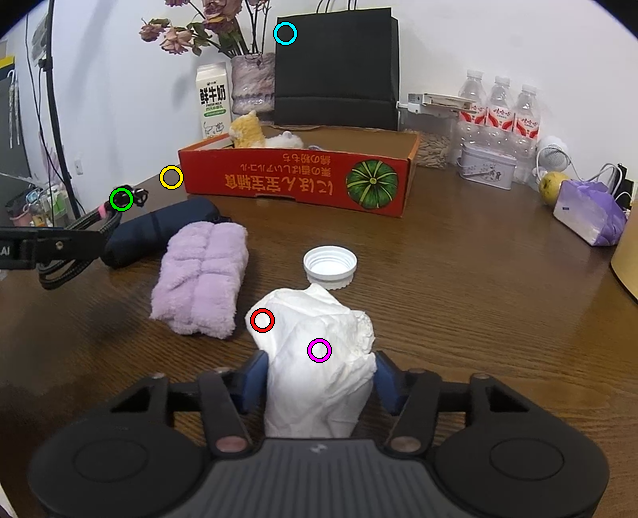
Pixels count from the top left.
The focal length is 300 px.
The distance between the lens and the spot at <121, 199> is 0.183 m.
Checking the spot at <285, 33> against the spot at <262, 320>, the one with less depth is the spot at <262, 320>.
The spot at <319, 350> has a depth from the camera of 0.120 m.
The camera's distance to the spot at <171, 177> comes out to 0.506 m.
